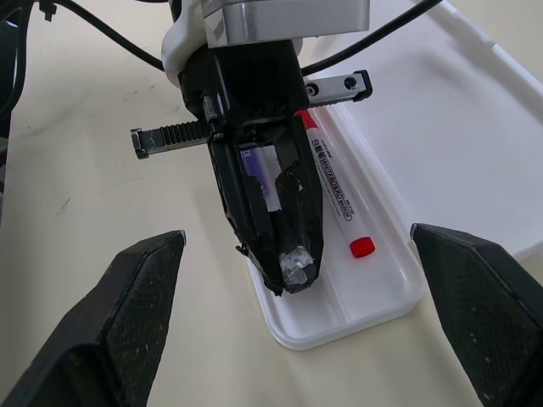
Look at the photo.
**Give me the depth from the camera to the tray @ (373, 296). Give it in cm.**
18.8cm.

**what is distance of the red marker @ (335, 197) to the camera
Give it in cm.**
21.8cm.

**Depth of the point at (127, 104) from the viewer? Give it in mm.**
280mm.

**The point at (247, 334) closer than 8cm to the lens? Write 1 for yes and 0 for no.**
0

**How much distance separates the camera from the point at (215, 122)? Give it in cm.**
13.3cm.

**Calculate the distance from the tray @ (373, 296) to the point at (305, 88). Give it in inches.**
4.7in.

